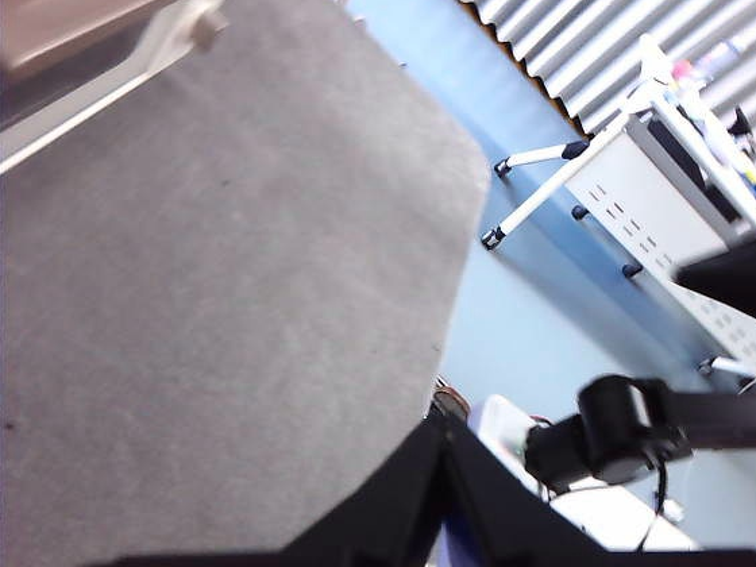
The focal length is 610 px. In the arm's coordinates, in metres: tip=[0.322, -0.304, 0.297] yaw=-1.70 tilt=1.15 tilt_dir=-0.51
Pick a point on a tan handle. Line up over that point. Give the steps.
Tan handle: at (50, 20)
Where the gripper would land: below the picture
Error right in the picture ≈ -0.111 m
Error up in the picture ≈ 0.163 m
Picture right, in the arm's axes = (cos(yaw), sin(yaw)) = (cos(-1.70), sin(-1.70)) = (-0.129, -0.992)
Picture up, in the arm's axes = (-sin(yaw), cos(yaw)) = (0.992, -0.129)
Move = error right × picture right + error up × picture up = -0.111 × (-0.129, -0.992) + 0.163 × (0.992, -0.129) = (0.176, 0.089) m
Goal = tip + move = (0.322, -0.304) + (0.176, 0.089) = (0.498, -0.215) m
Distance to move = √(0.176² + 0.089²) = 0.197 m
Lined up to begin with (within 0.02 m)? 0.197 ≥ 0.02, so no
